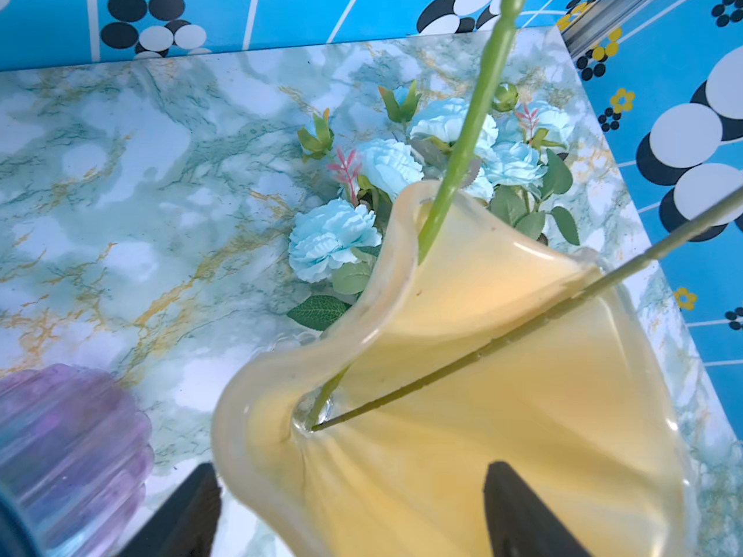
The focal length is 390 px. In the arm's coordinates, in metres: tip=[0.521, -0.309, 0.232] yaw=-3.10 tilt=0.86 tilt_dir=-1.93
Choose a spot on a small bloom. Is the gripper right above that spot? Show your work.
Small bloom: pixel (335, 228)
Going straight down, the gripper lands at: (223, 423)
Gap right in the image ≈ 0.060 m
Gap up in the image ≈ 0.127 m
Image right, in the arm's axes = (cos(yaw), sin(yaw)) = (cos(-3.10), sin(-3.10)) = (-0.999, -0.042)
Image up, in the arm's axes = (-sin(yaw), cos(yaw)) = (0.042, -0.999)
Move = gap right * image right + gap up * image up = 0.060 * (-0.999, -0.042) + 0.127 * (0.042, -0.999) = (-0.055, -0.129) m
Goal = tip + move = (0.521, -0.309) + (-0.055, -0.129) = (0.466, -0.438) m
Length of the move = sqrt((-0.055)^2 + (-0.129)^2) = 0.140 m
Lined up (within 0.02 m)? 0.140 >= 0.02, so no
